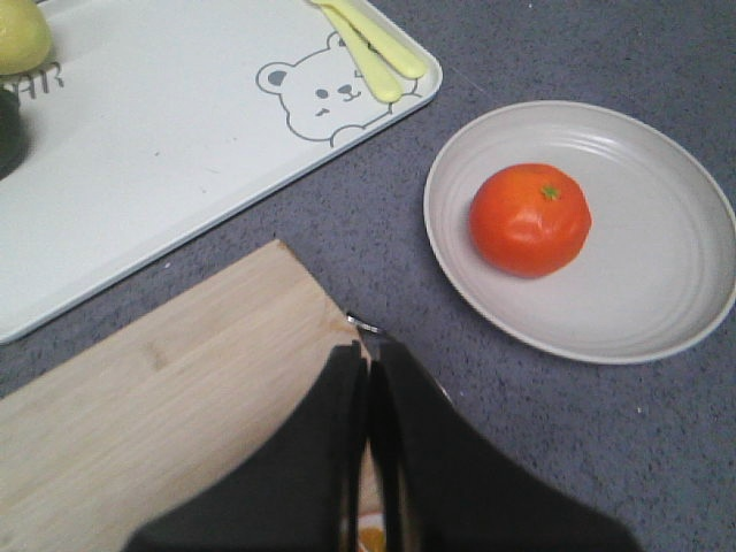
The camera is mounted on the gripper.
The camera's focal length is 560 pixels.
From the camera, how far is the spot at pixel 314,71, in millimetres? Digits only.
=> 450
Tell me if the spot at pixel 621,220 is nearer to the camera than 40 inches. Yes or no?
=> Yes
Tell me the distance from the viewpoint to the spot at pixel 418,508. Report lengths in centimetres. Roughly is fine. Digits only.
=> 6
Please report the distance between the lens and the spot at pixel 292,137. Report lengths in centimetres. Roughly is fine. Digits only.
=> 41
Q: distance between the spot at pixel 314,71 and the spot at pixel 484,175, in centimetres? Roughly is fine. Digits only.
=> 16
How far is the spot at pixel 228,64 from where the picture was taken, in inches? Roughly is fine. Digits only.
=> 18
